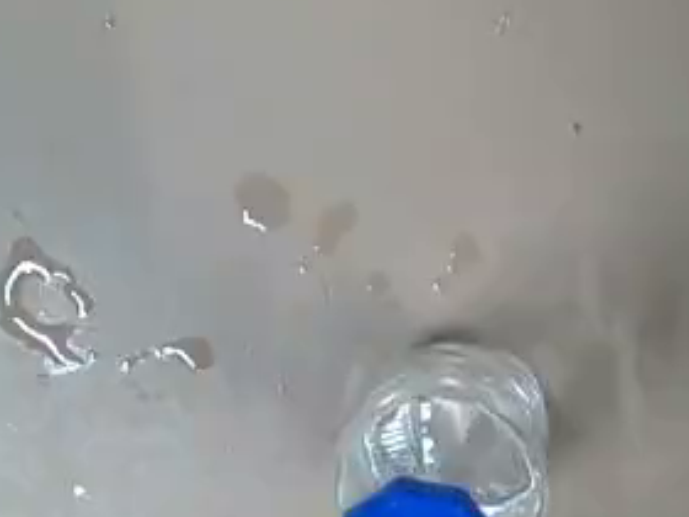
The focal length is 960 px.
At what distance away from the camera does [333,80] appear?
288 mm

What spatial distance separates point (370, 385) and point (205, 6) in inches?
4.84

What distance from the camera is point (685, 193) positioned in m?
0.270

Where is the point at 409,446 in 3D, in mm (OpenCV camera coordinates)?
(15, 44, 220)

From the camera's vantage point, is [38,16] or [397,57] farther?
[38,16]

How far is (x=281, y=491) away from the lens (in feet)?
1.011

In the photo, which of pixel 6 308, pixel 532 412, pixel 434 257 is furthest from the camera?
pixel 6 308

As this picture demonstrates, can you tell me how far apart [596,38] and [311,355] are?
0.419 ft

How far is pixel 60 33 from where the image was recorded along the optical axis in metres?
0.304

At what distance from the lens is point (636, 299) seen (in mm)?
276

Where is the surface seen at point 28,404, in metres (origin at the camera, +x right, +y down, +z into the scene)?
(-0.102, 0.048, 0.323)

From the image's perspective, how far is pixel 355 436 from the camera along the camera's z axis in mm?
239

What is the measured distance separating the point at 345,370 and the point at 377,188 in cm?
5.7

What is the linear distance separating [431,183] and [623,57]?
66 millimetres

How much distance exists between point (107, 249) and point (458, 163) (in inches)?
4.46

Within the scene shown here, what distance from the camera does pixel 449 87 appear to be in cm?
28.1

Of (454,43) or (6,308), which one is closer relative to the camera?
(454,43)

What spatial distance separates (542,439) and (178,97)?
149 mm

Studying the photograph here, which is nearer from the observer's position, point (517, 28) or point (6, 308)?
point (517, 28)

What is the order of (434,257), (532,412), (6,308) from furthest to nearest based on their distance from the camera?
(6,308) → (434,257) → (532,412)

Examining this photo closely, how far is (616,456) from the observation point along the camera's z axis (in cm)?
28.3

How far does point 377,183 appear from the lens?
28.9 centimetres

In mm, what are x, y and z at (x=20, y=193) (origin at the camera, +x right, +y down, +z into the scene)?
(-99, -19, 314)
